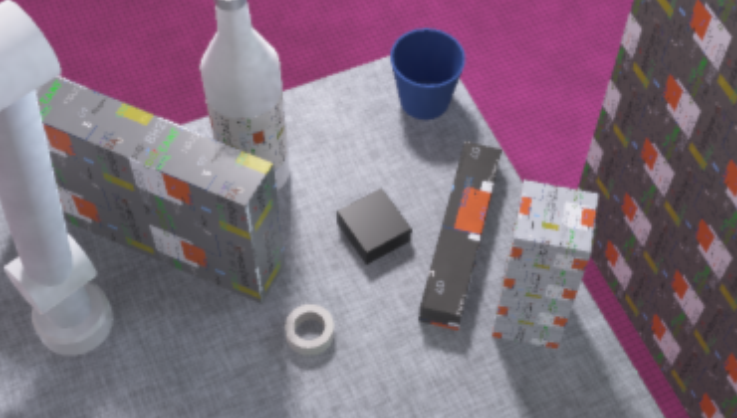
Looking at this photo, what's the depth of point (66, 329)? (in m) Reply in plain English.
The camera depth at point (66, 329) is 1.16 metres.

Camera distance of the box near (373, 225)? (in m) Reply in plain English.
From the look of it, the box near (373, 225) is 1.23 metres from the camera.

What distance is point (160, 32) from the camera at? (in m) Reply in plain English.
In this image, the depth of point (160, 32) is roughly 2.25 metres.

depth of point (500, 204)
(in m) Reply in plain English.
From where the picture was taken, point (500, 204) is about 1.27 metres away.

